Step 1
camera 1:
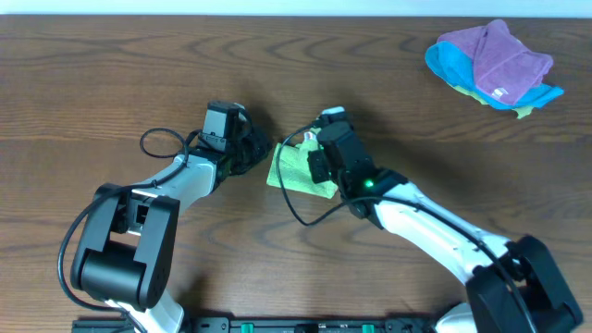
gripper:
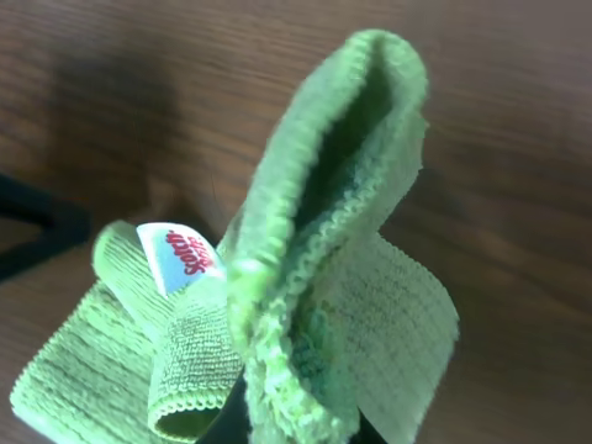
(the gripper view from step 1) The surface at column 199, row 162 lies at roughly 22 cm from the camera.
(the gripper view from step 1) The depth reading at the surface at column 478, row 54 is 23 cm.
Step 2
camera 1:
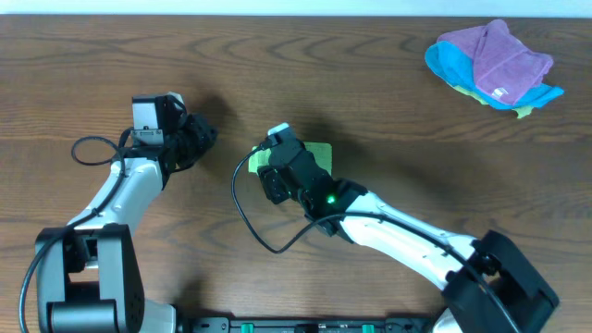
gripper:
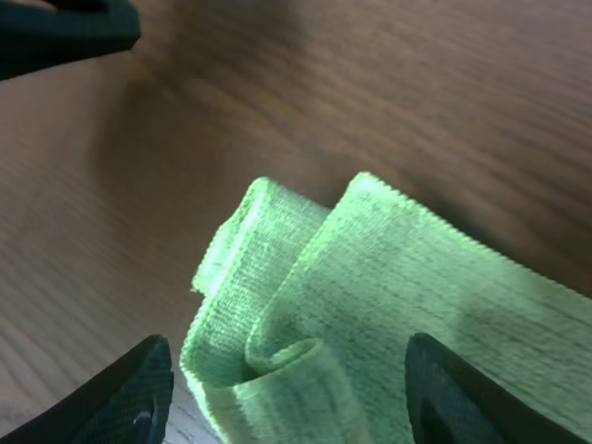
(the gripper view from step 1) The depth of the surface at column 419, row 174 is 21 cm.
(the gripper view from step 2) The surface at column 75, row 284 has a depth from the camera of 21 cm.
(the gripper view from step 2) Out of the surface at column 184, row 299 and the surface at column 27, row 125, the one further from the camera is the surface at column 27, row 125.
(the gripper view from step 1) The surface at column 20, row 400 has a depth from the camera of 16 cm.
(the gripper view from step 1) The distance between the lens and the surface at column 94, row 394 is 17 cm.
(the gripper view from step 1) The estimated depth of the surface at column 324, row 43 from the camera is 24 cm.
